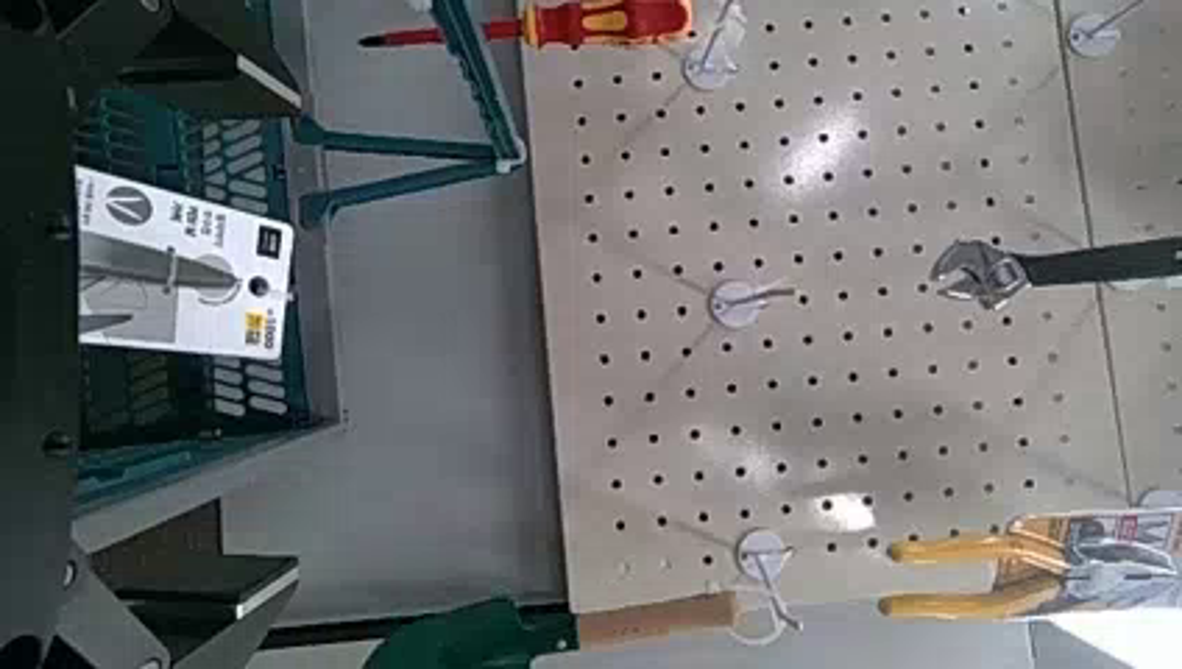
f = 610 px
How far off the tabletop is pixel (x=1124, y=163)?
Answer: 1.0 inches
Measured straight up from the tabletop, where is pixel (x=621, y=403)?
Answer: 1.1 inches
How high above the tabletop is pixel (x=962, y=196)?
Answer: 1.1 inches
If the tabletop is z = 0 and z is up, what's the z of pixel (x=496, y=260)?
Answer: 0.0 inches
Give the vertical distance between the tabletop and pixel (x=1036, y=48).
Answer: 1.1 inches
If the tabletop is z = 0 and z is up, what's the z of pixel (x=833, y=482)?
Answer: 1.1 inches
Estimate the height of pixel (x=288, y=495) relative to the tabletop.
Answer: 0.0 inches
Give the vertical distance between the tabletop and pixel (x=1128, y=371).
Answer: 1.0 inches
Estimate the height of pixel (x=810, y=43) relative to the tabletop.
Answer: 1.1 inches
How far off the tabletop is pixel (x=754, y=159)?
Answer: 1.1 inches
